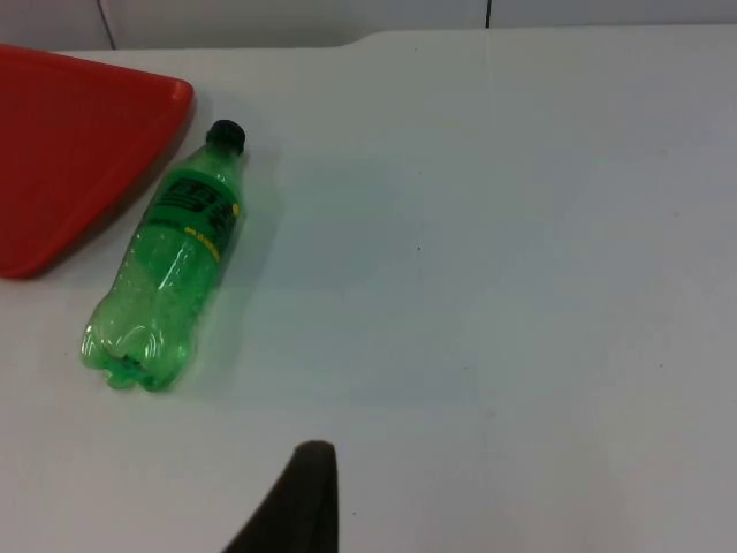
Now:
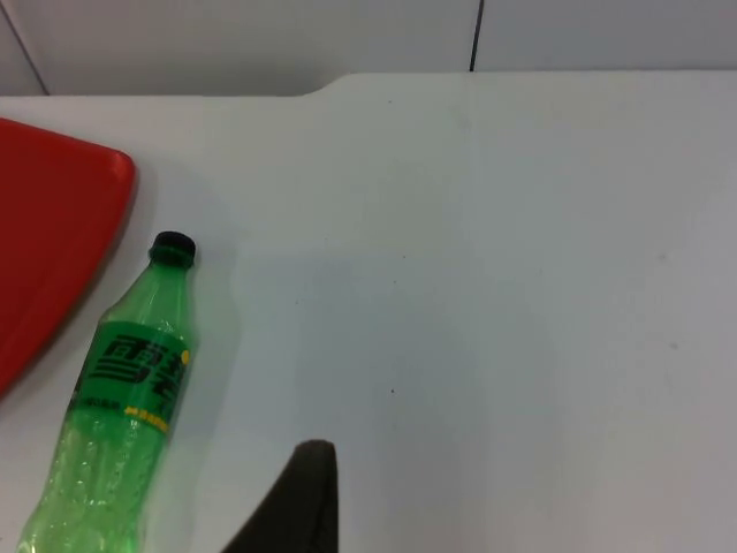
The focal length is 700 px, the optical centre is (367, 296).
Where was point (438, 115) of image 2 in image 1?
[458, 59]
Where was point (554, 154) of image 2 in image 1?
[562, 84]
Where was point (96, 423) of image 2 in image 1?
[160, 235]
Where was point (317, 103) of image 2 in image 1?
[352, 52]
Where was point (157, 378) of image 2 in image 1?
[212, 214]
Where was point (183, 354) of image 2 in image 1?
[234, 206]
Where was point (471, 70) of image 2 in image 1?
[487, 27]
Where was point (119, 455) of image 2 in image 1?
[179, 262]
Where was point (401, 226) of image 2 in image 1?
[426, 135]
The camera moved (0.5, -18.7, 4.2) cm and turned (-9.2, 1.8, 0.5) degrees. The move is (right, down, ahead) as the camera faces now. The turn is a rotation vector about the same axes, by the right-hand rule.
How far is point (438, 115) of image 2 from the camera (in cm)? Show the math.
In image 1: (458, 59)
Lens distortion: small
Corrected for the turn = (458, 59) rotated by (9.2, -1.8, -0.5) degrees = (439, -74)
Parallax in y = -74 − 115 = -189 px
Pixels from centre = -74 − 296 = -370 px
Depth = (focal length × move down − pixels from centre × move ahead) ÷ parallax = (700 × (-18.7) − (-370) × 4.2) ÷ (-189) = (-13090 − (-1554)) ÷ (-189) = -11536 ÷ (-189) = 61.0 cm
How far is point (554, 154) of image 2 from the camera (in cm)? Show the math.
In image 1: (562, 84)
Lens distortion: small
Corrected for the turn = (562, 84) rotated by (9.2, -1.8, -0.5) degrees = (548, -45)
Parallax in y = -45 − 154 = -199 px
Pixels from centre = -45 − 296 = -341 px
Depth = (focal length × move down − pixels from centre × move ahead) ÷ parallax = (700 × (-18.7) − (-341) × 4.2) ÷ (-199) = (-13090 − (-1432.2)) ÷ (-199) = -11657.8 ÷ (-199) = 58.6 cm
